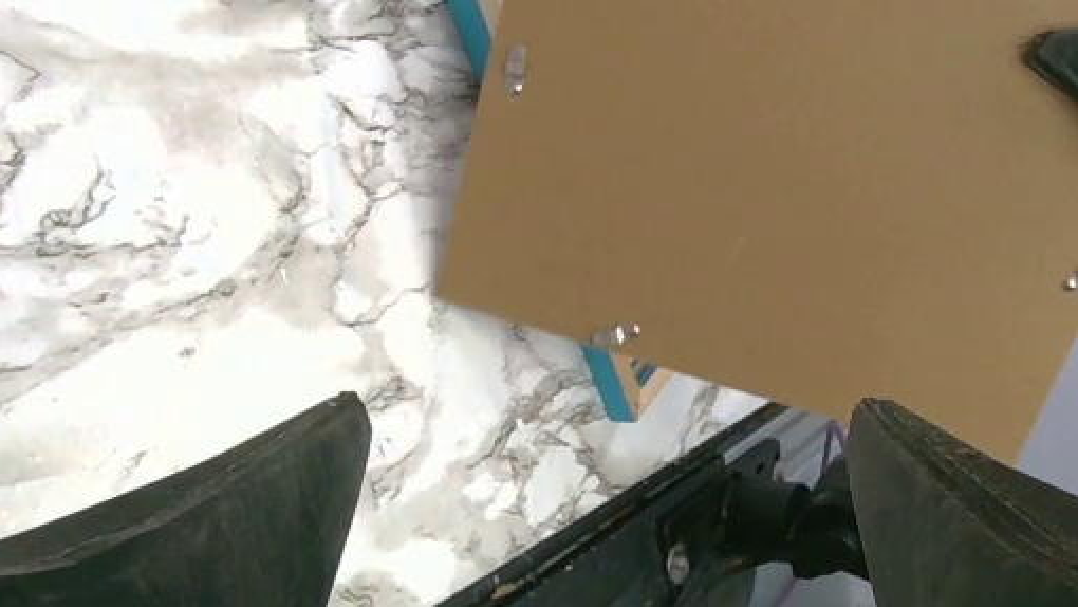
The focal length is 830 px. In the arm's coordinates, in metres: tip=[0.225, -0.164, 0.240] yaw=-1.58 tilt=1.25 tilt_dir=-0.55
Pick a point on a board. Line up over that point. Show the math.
Board: pixel (852, 115)
Where the gripper would land: (54, 402)
Offset right in the image ≈ 0.229 m
Offset up in the image ≈ 0.123 m
Image right, in the arm's axes = (cos(yaw), sin(yaw)) = (cos(-1.58), sin(-1.58)) = (-0.009, -1.000)
Image up, in the arm's axes = (-sin(yaw), cos(yaw)) = (1.000, -0.009)
Move = offset right × image right + offset up × image up = 0.229 × (-0.009, -1.000) + 0.123 × (1.000, -0.009) = (0.121, -0.230) m
Goal = tip + move = (0.225, -0.164) + (0.121, -0.230) = (0.346, -0.394) m
Distance to move = √(0.121² + (-0.230)²) = 0.260 m
Lined up to begin with (within 0.02 m)? 0.260 ≥ 0.02, so no
